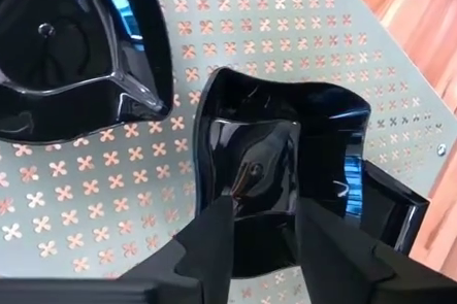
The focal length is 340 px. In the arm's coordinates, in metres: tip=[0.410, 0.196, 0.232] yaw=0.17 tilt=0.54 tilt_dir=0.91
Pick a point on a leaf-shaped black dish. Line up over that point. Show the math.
Leaf-shaped black dish: at (39, 62)
Spot straight below the gripper: (207, 194)
Gap right in the picture ~ -0.073 m
Gap up in the picture ~ 0.055 m
Picture right, in the arm's axes = (cos(yaw), sin(yaw)) = (cos(0.17), sin(0.17)) = (0.986, 0.169)
Picture up, in the arm's axes = (-sin(yaw), cos(yaw)) = (-0.169, 0.986)
Move = gap right * picture right + gap up * picture up = -0.073 * (0.986, 0.169) + 0.055 * (-0.169, 0.986) = (-0.081, 0.042) m
Goal = tip + move = (0.410, 0.196) + (-0.081, 0.042) = (0.329, 0.238) m
Distance to move = sqrt((-0.081)**2 + 0.042**2) = 0.091 m
Lined up before the move (within 0.02 m)? 0.091 >= 0.02, so no
